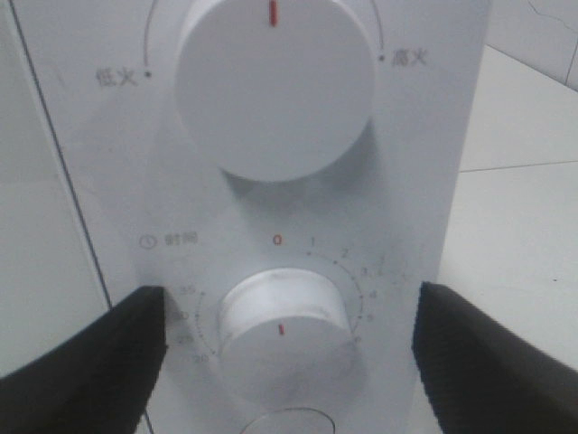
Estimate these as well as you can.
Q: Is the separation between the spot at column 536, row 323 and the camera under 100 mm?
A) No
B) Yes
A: A
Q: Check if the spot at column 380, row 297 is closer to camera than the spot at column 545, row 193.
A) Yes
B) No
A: A
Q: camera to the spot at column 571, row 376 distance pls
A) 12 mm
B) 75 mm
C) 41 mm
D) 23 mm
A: B
